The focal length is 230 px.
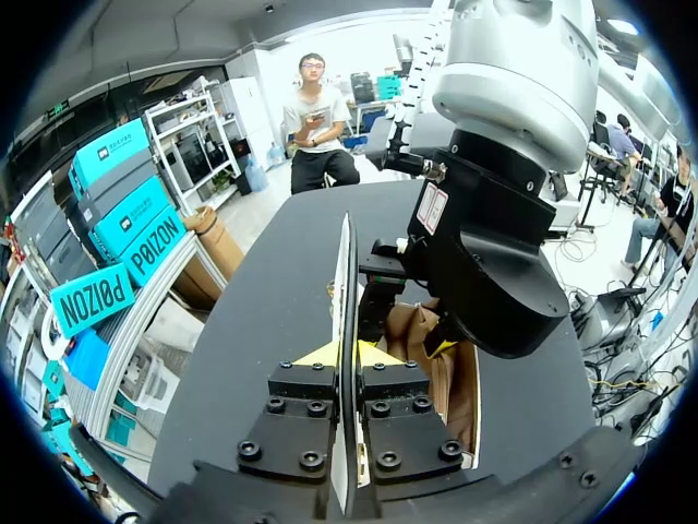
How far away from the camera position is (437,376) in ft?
0.712

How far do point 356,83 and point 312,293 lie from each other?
477.5cm

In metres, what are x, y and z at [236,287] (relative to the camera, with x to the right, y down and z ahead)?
(-0.253, 0.063, 0.474)

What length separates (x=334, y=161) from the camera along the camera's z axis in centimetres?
145.7

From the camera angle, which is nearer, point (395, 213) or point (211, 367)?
point (211, 367)

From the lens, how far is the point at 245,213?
284.6 centimetres

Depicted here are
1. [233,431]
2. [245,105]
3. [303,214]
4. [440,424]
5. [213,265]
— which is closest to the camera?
[440,424]

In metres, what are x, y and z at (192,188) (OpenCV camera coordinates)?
(-2.084, -0.951, 2.467)

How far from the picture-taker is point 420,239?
135mm

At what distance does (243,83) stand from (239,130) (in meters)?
1.079

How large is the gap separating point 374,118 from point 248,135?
2.360 m

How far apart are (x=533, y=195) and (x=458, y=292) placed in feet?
0.226

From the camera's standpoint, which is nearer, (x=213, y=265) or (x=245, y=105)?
(x=213, y=265)

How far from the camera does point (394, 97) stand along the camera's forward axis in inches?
142.85

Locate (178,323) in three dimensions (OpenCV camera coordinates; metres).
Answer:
(-0.925, 0.348, 0.970)

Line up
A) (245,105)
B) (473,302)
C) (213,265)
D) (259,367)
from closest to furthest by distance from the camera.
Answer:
1. (473,302)
2. (259,367)
3. (213,265)
4. (245,105)

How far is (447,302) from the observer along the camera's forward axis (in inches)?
4.05

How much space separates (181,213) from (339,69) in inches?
163.33

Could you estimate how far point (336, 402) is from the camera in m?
0.081

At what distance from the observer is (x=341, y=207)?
63.1 centimetres

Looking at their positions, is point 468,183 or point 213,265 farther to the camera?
point 213,265

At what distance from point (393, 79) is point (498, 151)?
4819mm

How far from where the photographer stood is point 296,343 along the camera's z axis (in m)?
0.343
